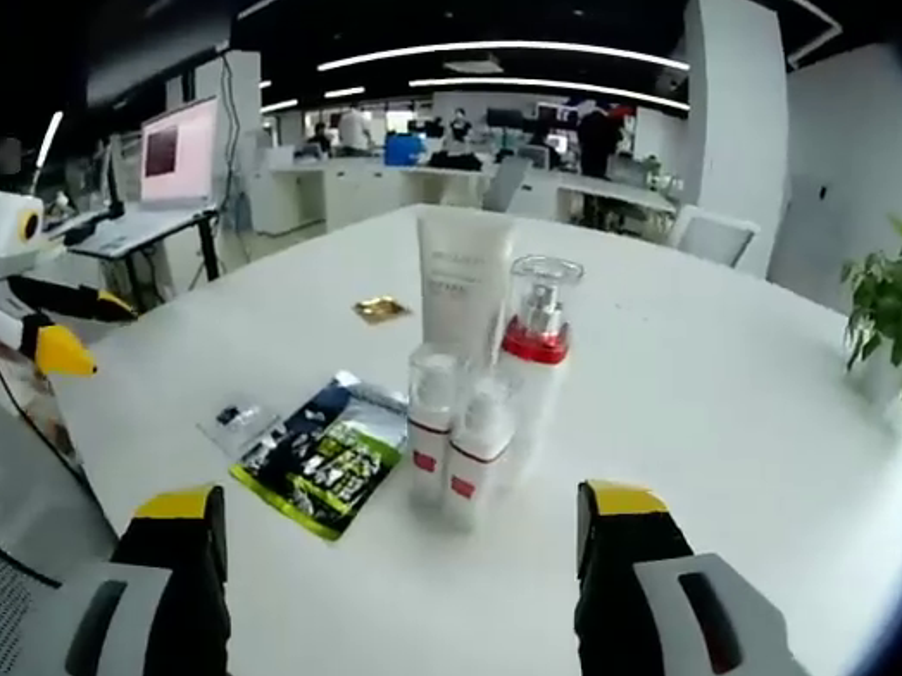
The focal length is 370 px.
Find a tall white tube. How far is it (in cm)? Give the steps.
Position in the image: (463, 283)
Edges: (420, 283), (507, 288)
Apparent size = √((507 − 420)² + (288 − 283)²) = 87 px
Actual size ≈ 5.3 cm
Depth = focal length × actual size ÷ apparent size = 370 × 5.3 ÷ 87 = 22.5 cm
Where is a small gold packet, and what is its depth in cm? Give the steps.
Position in the image: (382, 311)
Edges: (358, 315), (401, 304)
Apparent size = √((401 − 358)² + (315 − 304)²) = 44 px
Actual size ≈ 6.6 cm
Depth = focal length × actual size ÷ apparent size = 370 × 6.6 ÷ 44 = 55.5 cm
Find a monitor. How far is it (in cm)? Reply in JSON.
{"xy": [178, 150], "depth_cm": 64.7}
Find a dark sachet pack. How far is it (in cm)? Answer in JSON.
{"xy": [318, 450], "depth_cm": 28.5}
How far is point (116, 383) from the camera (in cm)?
36.2
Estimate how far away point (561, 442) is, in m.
0.287
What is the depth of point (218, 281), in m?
0.647
